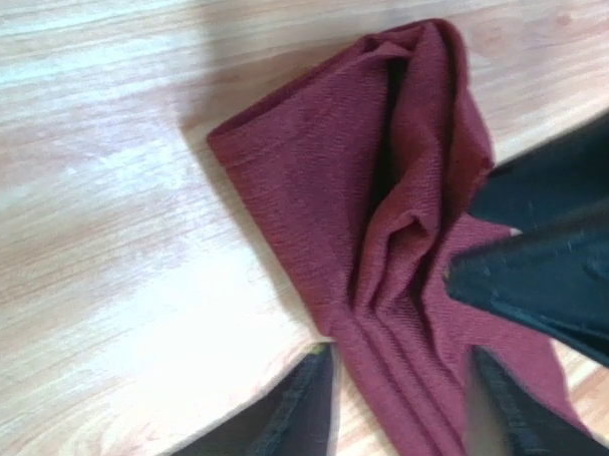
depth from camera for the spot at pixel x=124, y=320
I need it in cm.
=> 19.5cm
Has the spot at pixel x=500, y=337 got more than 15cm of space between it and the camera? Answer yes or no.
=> Yes
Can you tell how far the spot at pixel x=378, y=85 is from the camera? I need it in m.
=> 0.212m
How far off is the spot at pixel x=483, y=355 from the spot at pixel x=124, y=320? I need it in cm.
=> 10.9cm
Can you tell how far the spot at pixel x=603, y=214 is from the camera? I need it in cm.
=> 13.7cm
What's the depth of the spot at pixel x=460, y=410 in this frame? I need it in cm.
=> 26.5cm
